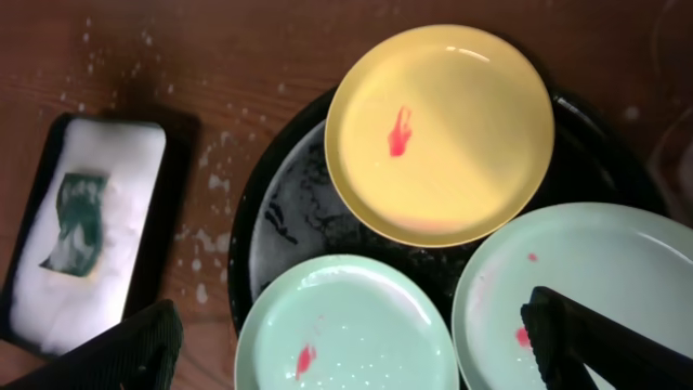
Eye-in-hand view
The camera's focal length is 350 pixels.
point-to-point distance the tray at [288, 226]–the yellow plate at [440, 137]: 16.7 cm
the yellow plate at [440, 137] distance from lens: 30.5 cm
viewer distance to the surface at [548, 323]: 8.6 cm
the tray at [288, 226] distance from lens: 34.9 cm
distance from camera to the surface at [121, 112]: 45.0 cm
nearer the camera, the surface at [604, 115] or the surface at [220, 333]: The surface at [604, 115]
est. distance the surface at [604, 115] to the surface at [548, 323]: 27.4 cm
